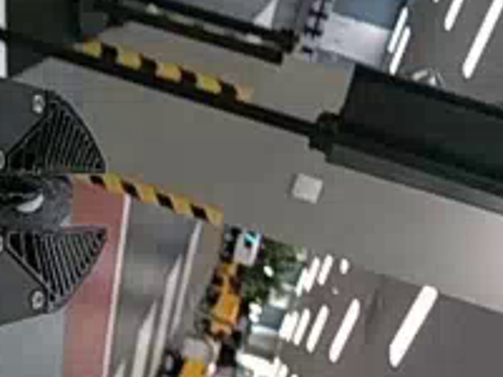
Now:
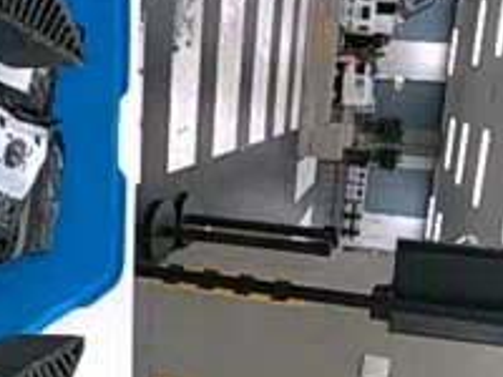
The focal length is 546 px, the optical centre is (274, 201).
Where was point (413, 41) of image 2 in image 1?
out of view
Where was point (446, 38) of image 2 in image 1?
out of view
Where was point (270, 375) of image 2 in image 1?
[200, 174]
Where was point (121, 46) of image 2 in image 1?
out of view
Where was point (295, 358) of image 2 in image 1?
[227, 165]
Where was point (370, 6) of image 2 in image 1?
out of view
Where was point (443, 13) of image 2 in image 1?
out of view
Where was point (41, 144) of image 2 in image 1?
out of view
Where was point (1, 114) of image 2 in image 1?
out of view
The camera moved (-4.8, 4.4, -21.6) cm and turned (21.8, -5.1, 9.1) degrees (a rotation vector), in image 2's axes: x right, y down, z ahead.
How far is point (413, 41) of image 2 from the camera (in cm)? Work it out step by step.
In image 1: out of view, so can't triangulate
Estimated depth ~ 1096.7 cm
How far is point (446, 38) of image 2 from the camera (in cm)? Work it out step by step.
In image 1: out of view, so can't triangulate
Estimated depth ~ 1081.8 cm
